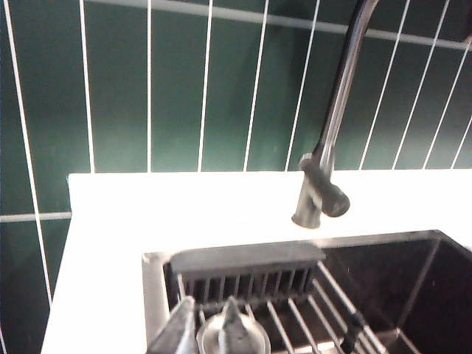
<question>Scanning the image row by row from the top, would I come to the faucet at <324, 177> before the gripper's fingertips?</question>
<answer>Yes.</answer>
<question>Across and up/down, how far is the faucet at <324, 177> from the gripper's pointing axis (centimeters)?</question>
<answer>Move the gripper 12 cm right and 13 cm down.</answer>
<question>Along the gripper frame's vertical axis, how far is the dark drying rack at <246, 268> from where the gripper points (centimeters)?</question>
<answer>You'd move 23 cm down.</answer>
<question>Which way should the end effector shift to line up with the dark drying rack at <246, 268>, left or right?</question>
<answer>Right, as far as I can tell.</answer>
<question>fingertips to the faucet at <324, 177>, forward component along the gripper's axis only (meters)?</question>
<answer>0.32 m forward.</answer>
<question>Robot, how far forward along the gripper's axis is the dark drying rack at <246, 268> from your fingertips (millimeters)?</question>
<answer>255 mm forward.</answer>
